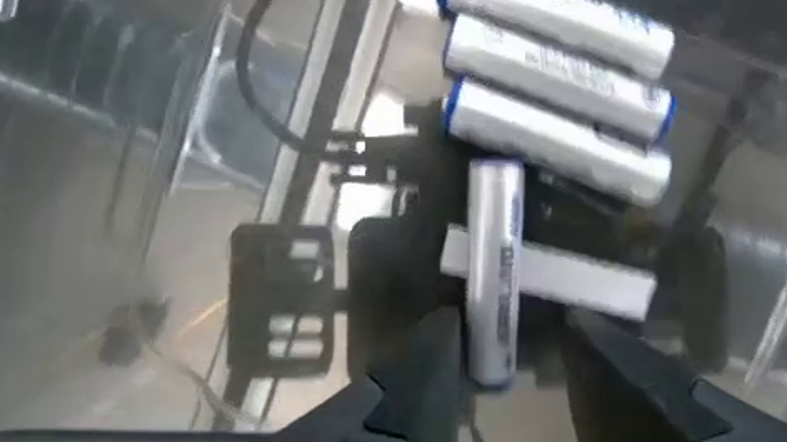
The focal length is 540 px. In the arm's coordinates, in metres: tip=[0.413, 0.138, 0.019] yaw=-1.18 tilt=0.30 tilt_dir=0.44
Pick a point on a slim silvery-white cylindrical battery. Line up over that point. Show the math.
Slim silvery-white cylindrical battery: at (494, 271)
Where the gripper would land: (513, 336)
Offset right in the picture: about -0.004 m
Offset up in the picture: about 0.014 m
Picture right, in the arm's axes = (cos(yaw), sin(yaw)) = (cos(-1.18), sin(-1.18)) = (0.381, -0.925)
Picture up, in the arm's axes = (-sin(yaw), cos(yaw)) = (0.925, 0.381)
Move = offset right * picture right + offset up * picture up = -0.004 * (0.381, -0.925) + 0.014 * (0.925, 0.381) = (0.011, 0.009) m
New position = tip + move = (0.413, 0.138) + (0.011, 0.009) = (0.424, 0.147) m
Length of the move = sqrt(0.011^2 + 0.009^2) = 0.014 m
Lined up already (within 0.02 m)? 0.014 < 0.02, so yes
